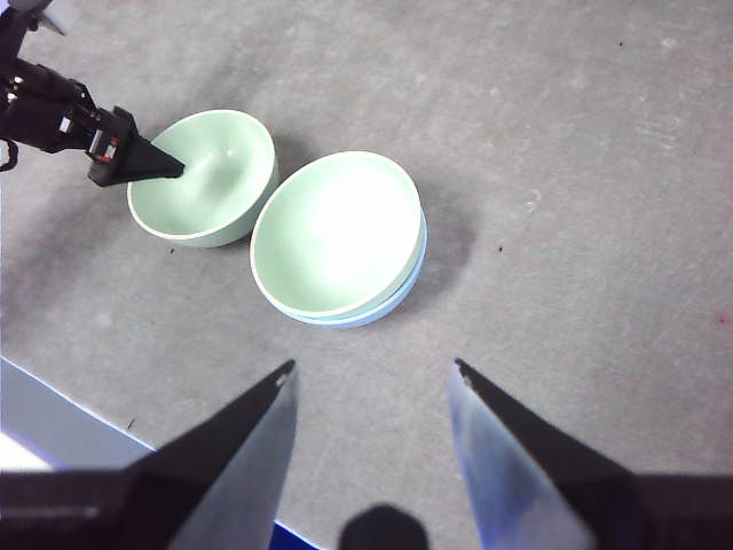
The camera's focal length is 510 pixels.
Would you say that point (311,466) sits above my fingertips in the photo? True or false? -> false
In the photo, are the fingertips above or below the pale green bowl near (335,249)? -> below
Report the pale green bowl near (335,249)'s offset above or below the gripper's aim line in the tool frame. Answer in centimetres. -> down 6.5cm
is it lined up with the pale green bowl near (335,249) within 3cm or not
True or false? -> false
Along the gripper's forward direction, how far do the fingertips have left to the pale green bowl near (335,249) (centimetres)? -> 29.6cm
